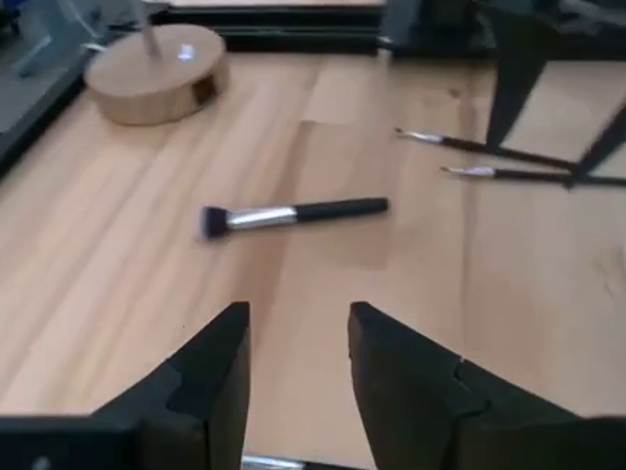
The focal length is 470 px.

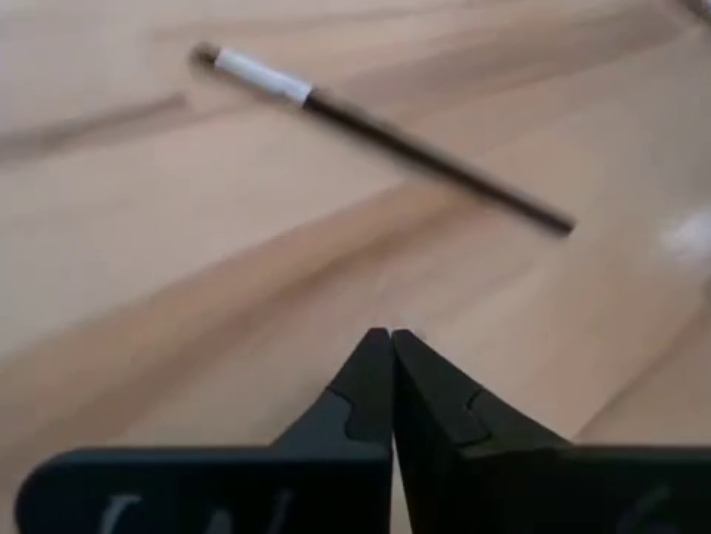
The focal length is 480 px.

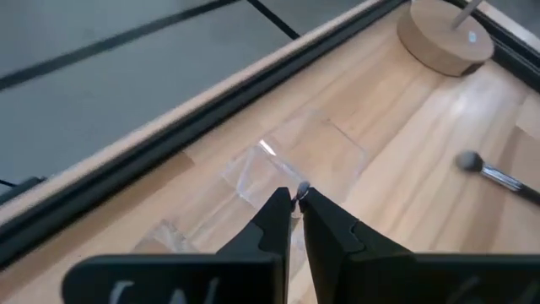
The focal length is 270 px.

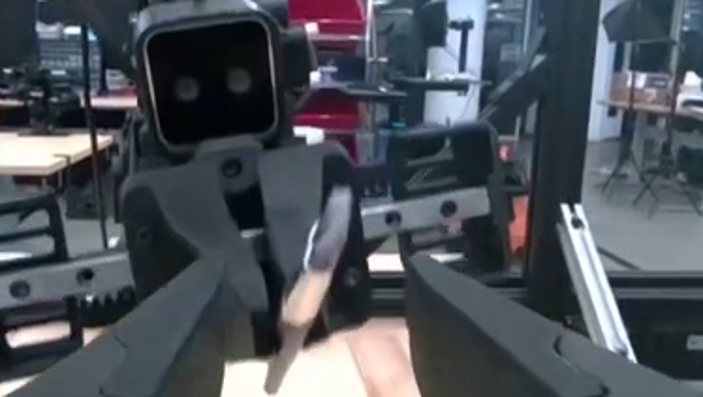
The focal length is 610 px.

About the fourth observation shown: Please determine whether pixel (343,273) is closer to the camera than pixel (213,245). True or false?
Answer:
False
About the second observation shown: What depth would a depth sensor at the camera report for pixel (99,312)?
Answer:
Roughly 11.1 cm
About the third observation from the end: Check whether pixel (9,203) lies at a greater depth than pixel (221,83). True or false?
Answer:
False
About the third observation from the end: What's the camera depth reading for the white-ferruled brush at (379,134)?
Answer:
Roughly 16.9 cm
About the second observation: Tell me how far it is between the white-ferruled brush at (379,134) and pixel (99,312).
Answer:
Roughly 10.6 cm
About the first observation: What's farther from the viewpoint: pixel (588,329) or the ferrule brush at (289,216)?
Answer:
The ferrule brush at (289,216)
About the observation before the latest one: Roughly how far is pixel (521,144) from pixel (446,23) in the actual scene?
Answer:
Roughly 20.1 cm
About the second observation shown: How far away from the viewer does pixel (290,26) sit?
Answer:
Roughly 17.8 cm
